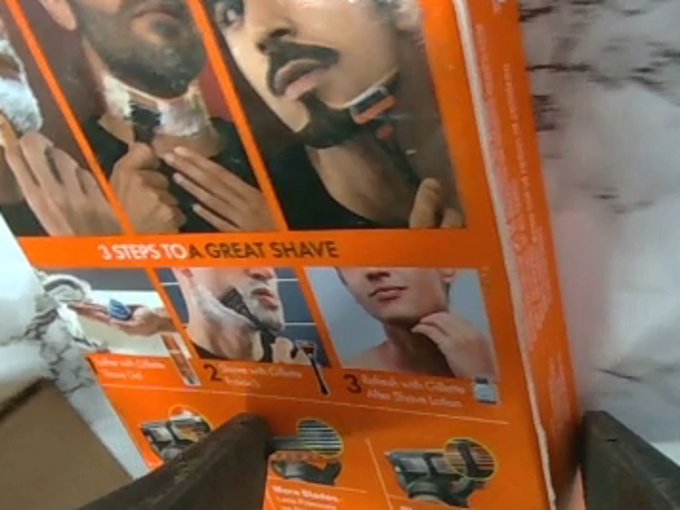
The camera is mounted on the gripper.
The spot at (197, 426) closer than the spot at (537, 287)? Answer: no
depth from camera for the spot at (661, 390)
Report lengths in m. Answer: 0.130 metres
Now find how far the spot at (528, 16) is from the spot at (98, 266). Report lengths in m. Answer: 0.087 metres
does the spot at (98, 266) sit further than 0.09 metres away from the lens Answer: yes
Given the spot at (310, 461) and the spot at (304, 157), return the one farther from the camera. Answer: the spot at (310, 461)
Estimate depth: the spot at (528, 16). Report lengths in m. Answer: 0.109 metres
